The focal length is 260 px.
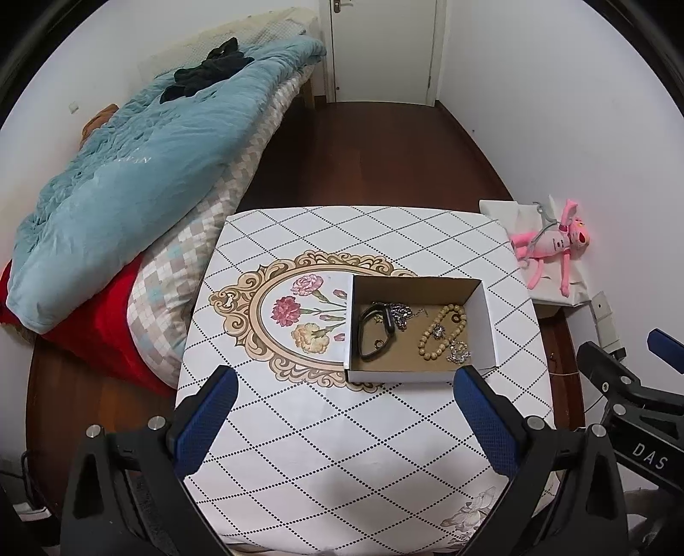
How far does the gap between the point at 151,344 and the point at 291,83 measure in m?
1.298

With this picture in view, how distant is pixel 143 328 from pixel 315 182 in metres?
1.076

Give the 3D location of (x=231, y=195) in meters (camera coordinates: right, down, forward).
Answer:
(-0.264, -0.223, 0.547)

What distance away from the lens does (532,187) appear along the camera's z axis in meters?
0.865

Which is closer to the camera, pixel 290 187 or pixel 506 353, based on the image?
pixel 506 353

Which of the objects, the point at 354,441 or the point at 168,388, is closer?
the point at 354,441

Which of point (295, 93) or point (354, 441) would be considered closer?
point (354, 441)

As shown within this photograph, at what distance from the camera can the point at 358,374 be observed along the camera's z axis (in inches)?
10.82

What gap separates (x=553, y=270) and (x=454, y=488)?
804 mm

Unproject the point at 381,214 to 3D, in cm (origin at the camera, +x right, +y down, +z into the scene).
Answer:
(6.9, -14.0, 47.2)

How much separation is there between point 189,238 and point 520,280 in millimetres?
627

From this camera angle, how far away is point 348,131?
1520 millimetres

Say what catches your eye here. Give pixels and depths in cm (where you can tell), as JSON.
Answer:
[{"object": "open white cardboard box", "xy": [487, 325], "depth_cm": 28.8}, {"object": "blue quilt", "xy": [128, 171]}, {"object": "tan bead bracelet", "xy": [440, 332]}, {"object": "silver chain", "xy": [400, 310]}, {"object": "black band", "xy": [376, 334]}, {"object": "patterned table", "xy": [325, 449], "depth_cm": 28.1}]

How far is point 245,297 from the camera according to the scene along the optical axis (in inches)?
15.39

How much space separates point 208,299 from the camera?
390 mm

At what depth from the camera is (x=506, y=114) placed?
0.905 meters

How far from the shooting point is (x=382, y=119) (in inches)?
63.89

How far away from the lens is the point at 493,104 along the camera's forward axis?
3.267 ft
